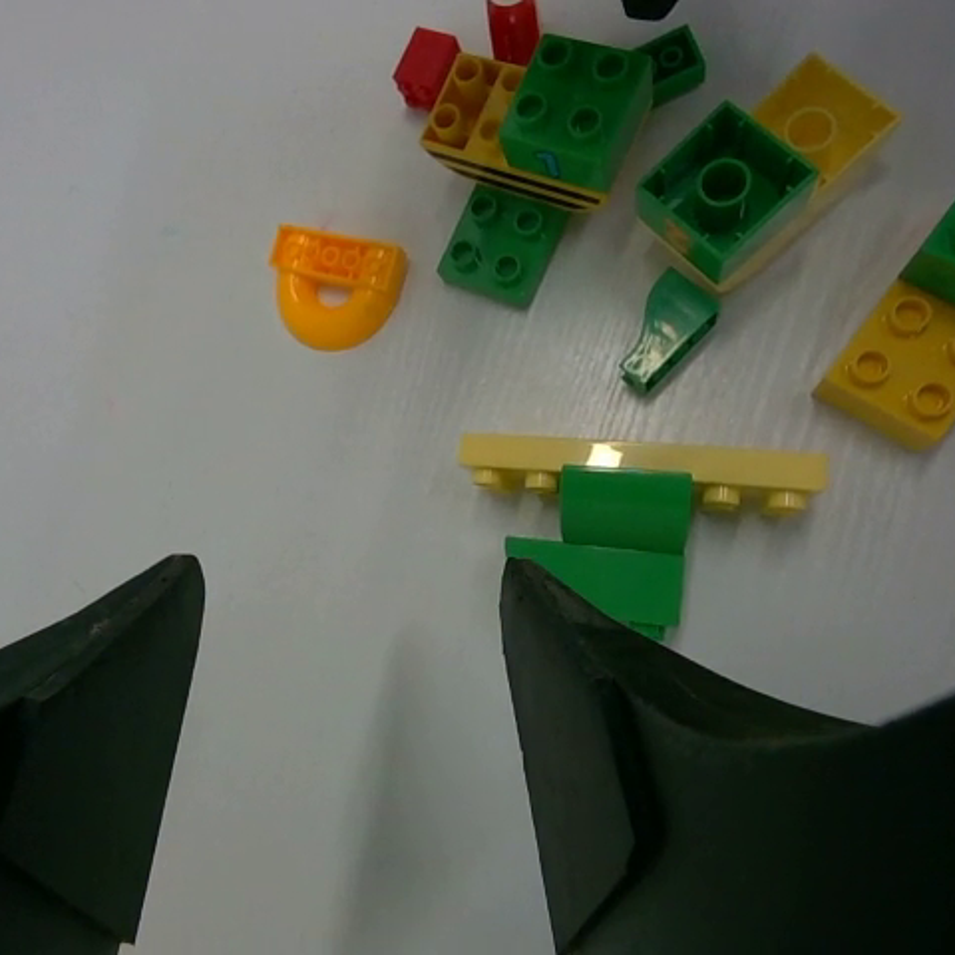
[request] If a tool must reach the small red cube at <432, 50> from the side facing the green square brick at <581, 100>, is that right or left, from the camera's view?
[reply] right
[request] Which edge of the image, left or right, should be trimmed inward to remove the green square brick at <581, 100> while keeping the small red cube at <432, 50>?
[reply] right
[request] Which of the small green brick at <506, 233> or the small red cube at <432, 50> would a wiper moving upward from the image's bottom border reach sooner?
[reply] the small green brick
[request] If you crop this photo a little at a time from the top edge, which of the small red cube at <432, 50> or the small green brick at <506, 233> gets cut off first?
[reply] the small red cube
